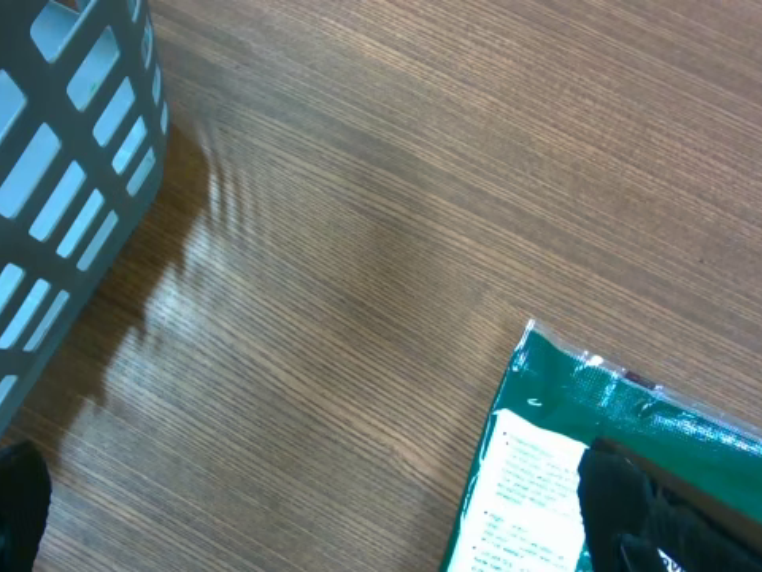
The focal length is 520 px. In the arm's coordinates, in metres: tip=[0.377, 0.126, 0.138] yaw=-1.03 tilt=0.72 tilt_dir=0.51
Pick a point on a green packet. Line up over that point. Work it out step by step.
Green packet: at (572, 399)
Where the gripper would land: (305, 443)
Offset right in the picture ≈ 0.129 m
Offset up in the picture ≈ 0.022 m
Picture right, in the arm's axes = (cos(yaw), sin(yaw)) = (cos(-1.03), sin(-1.03)) = (0.515, -0.857)
Picture up, in the arm's axes = (-sin(yaw), cos(yaw)) = (0.857, 0.515)
Move = offset right * picture right + offset up * picture up = 0.129 * (0.515, -0.857) + 0.022 * (0.857, 0.515) = (0.085, -0.099) m
Target = tip + move = (0.377, 0.126) + (0.085, -0.099) = (0.462, 0.027) m
Length of the move = sqrt(0.085^2 + (-0.099)^2) = 0.130 m
Lined up before moving (within 0.02 m)? 0.130 >= 0.02, so no
